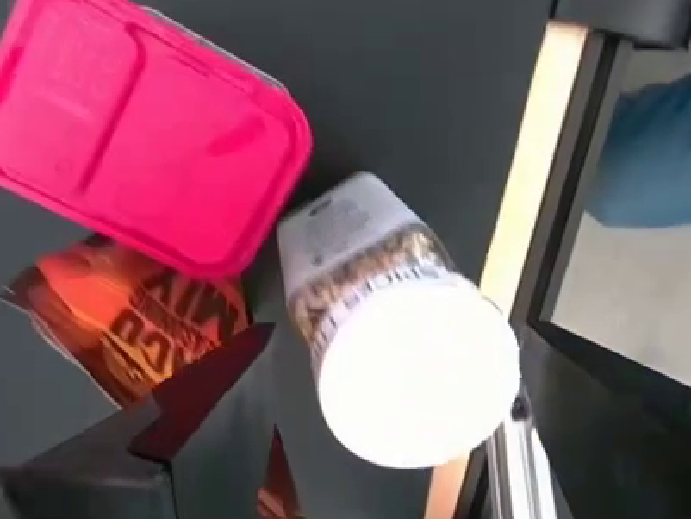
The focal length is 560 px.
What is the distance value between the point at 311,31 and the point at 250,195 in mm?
93

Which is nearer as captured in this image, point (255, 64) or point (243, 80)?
point (243, 80)

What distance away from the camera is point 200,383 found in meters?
0.076

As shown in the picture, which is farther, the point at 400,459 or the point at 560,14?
the point at 560,14

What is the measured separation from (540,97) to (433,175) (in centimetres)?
5.0

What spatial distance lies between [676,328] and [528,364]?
1.266 m

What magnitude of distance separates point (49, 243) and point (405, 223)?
0.138 m

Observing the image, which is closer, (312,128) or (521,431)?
(312,128)

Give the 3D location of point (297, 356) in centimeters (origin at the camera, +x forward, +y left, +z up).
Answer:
(23.4, 2.0, -4.0)

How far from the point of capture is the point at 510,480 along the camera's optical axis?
0.235 m

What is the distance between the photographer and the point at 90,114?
0.381 feet

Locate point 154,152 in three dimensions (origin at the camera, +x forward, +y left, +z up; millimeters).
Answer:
(120, 41, 23)

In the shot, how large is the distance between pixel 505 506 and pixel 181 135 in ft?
0.661

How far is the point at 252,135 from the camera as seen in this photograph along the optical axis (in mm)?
122

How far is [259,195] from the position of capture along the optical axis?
126 mm

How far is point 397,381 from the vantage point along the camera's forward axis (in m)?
0.119

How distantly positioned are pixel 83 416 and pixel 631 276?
1113 millimetres

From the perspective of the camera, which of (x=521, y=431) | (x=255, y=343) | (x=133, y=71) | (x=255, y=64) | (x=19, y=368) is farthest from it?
(x=521, y=431)

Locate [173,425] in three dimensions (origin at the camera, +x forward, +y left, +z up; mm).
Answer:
(65, 20, -19)

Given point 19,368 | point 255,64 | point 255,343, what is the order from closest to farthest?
point 255,343, point 255,64, point 19,368

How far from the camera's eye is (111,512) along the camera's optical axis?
0.046 meters

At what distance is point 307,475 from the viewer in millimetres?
257

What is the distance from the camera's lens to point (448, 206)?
0.223 meters
